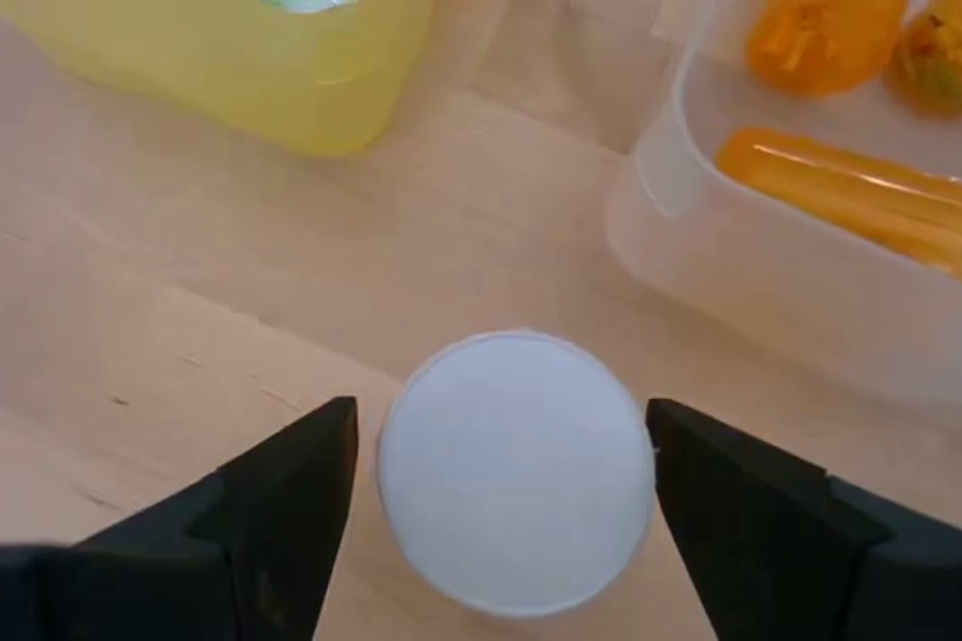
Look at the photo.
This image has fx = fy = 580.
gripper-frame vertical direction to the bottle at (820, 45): up
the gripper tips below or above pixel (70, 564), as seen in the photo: above
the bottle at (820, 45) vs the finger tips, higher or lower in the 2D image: higher
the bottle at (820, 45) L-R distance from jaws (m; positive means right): +0.103
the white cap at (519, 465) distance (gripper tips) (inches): 0.8
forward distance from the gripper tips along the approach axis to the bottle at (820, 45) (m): 0.104
